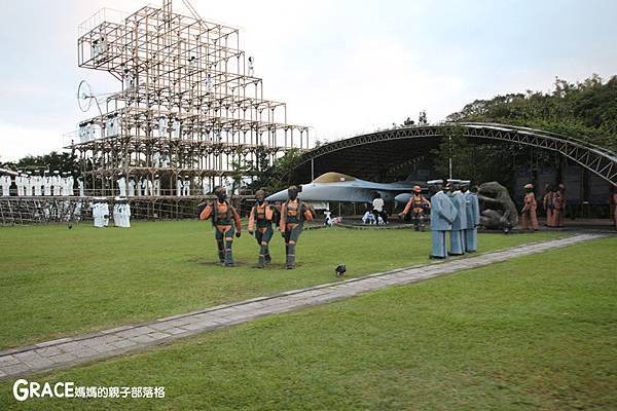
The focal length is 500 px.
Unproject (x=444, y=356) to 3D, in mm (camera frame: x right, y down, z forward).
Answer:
(1325, 1465, 4855)

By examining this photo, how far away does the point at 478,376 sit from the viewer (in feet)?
14.2

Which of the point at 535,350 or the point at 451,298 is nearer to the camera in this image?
the point at 535,350

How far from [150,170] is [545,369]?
3516 cm

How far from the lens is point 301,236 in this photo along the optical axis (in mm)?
19641

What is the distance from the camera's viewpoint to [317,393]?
4.00 metres

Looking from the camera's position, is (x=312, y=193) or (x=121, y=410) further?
(x=312, y=193)

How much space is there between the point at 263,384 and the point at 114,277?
22.2ft

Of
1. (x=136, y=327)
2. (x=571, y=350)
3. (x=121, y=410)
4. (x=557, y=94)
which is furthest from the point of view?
(x=557, y=94)

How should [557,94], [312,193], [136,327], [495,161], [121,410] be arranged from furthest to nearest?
1. [557,94]
2. [495,161]
3. [312,193]
4. [136,327]
5. [121,410]

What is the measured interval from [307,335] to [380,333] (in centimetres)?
82

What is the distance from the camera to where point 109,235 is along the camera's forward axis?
70.3 feet

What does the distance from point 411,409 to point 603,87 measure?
4155cm

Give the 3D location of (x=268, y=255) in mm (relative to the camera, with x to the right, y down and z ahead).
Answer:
(-979, 1233, 12344)

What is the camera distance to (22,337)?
5789 millimetres

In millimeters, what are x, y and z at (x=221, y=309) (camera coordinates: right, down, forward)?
(-1219, 1464, 7004)

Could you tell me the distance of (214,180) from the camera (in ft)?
143

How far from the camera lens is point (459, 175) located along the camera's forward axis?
29.6m

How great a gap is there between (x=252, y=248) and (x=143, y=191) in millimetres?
25964

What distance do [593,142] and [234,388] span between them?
916 inches

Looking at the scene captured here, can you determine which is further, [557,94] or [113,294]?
[557,94]

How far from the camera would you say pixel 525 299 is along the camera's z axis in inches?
284

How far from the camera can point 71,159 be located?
51.1 meters
